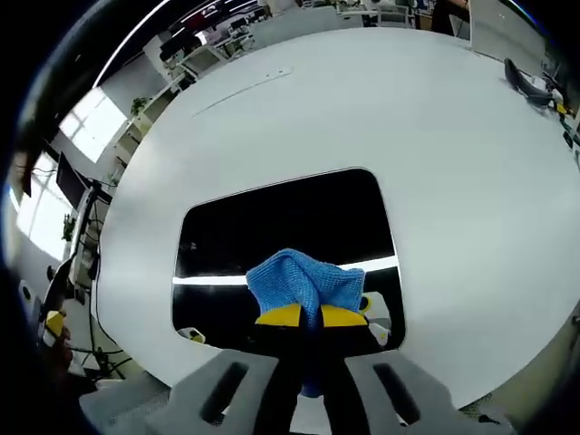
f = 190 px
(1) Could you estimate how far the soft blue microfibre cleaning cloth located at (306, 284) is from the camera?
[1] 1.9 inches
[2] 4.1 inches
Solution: 2
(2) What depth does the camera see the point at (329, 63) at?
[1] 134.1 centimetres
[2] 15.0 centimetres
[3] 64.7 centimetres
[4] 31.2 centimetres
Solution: 4
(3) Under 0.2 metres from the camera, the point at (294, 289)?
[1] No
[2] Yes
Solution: 2
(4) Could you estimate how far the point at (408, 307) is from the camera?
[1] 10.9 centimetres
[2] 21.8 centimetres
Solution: 1
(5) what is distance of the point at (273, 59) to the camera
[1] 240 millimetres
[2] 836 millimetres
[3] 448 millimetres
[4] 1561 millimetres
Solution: 3
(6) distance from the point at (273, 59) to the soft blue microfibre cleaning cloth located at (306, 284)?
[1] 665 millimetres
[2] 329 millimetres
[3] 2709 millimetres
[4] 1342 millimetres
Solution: 1
